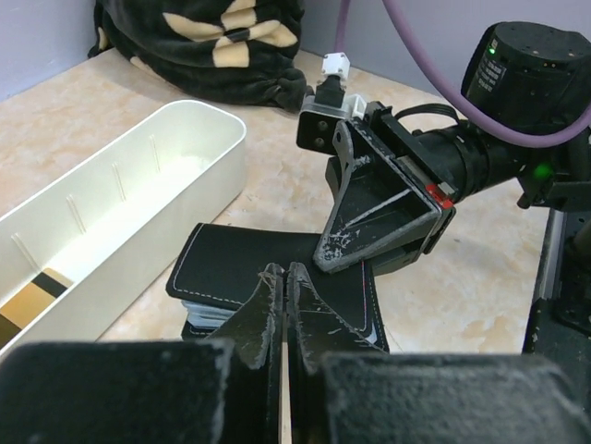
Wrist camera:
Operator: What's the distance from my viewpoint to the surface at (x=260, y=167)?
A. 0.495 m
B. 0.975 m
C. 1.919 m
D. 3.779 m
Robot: A
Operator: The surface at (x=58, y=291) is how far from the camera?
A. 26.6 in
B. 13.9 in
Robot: B
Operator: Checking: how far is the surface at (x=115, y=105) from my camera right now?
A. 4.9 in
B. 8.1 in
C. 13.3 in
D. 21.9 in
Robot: D
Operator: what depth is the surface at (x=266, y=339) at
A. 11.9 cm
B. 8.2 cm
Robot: B
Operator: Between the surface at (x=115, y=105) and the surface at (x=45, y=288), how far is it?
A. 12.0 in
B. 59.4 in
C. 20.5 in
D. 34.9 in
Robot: A
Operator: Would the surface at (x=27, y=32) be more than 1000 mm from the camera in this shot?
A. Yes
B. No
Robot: B
